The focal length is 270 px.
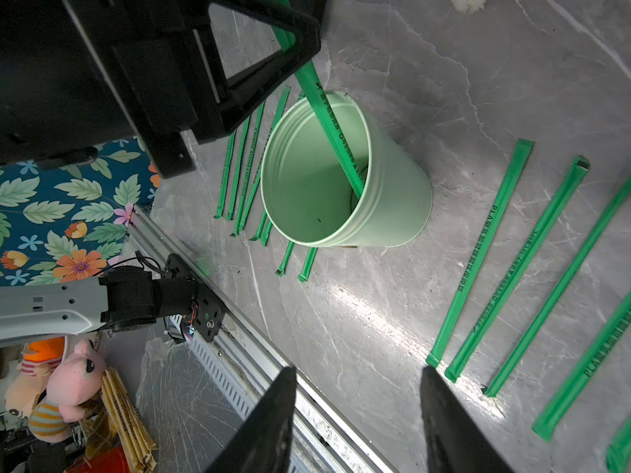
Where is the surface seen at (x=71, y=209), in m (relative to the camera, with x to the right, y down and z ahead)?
(-0.530, -0.057, 0.661)

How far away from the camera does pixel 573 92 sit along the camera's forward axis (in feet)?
0.694

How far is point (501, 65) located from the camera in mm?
248

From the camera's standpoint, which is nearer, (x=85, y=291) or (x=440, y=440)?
(x=440, y=440)

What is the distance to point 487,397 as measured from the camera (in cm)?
24.5

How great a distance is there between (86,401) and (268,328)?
1.988ft

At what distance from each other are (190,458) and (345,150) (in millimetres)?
607

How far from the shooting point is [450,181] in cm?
27.5

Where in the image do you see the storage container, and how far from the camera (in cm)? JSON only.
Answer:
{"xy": [393, 196], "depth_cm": 19.9}

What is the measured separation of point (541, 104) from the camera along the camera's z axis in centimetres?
22.6

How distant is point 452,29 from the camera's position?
0.917 ft

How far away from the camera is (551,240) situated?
8.56 inches

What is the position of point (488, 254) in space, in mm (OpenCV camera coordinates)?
(176, 17, 249)

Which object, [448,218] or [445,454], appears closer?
[445,454]

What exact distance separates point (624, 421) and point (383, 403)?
8.37 inches

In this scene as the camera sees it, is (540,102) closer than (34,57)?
No

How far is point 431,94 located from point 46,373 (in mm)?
1050

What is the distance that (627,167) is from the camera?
0.617ft
